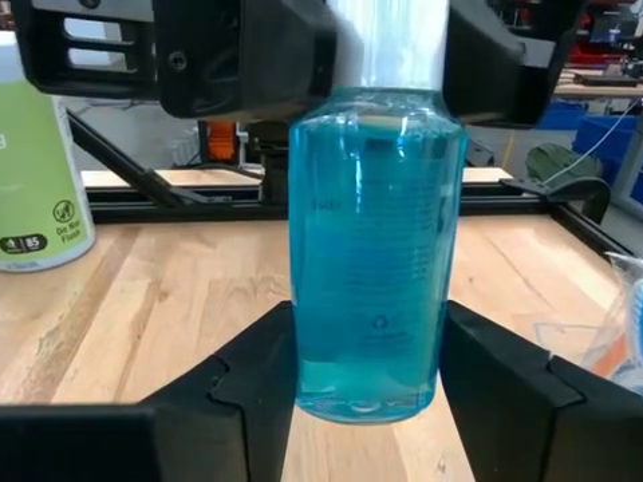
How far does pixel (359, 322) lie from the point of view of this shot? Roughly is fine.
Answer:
~3 inches.
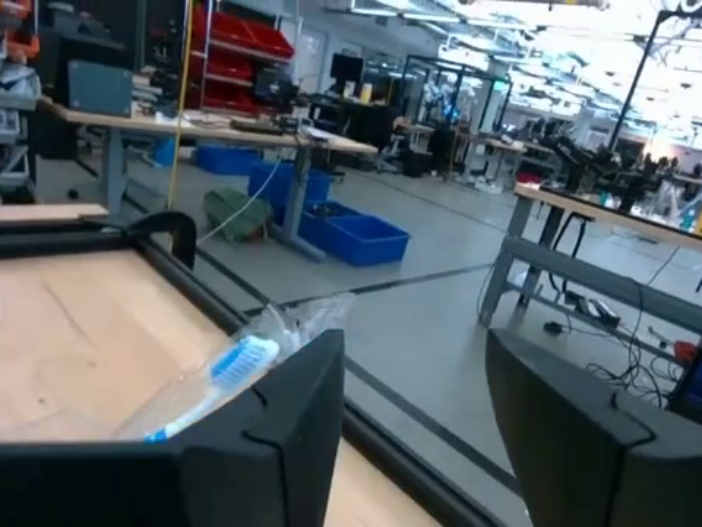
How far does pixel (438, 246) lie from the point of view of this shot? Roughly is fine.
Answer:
~151 inches.
